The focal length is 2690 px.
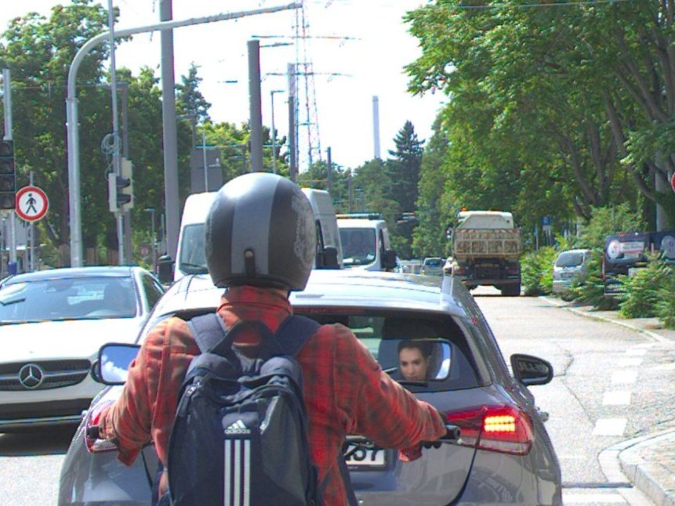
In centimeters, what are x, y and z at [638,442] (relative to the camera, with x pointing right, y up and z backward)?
(240, -150, -2137)

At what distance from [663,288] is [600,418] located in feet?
122

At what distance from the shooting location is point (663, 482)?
17.4m

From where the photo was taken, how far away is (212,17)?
4570cm

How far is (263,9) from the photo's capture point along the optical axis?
45.6m

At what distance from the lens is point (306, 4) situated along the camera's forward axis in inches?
1800

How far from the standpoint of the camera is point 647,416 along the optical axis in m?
23.9

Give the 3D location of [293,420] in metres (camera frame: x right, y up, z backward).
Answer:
(-0.09, -0.33, -5.35)

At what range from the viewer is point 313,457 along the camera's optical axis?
531 centimetres

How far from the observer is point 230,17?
45694 millimetres

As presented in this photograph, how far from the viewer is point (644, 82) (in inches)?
3032

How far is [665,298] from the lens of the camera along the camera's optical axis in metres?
60.3

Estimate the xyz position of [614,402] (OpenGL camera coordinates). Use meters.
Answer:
(2.61, -1.40, -25.31)
